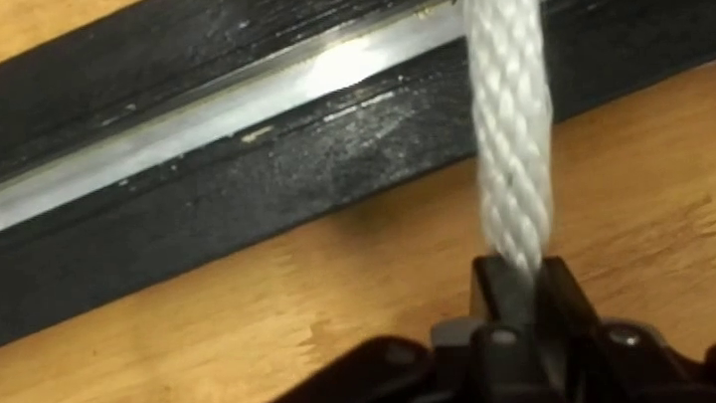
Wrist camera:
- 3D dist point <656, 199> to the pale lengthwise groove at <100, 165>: 6.3 inches
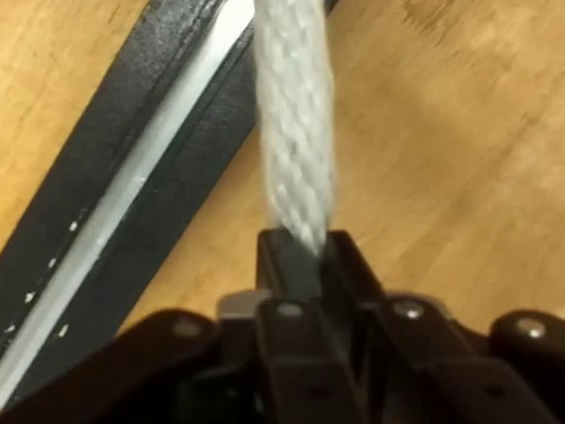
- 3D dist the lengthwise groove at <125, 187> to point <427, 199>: 6.0 inches
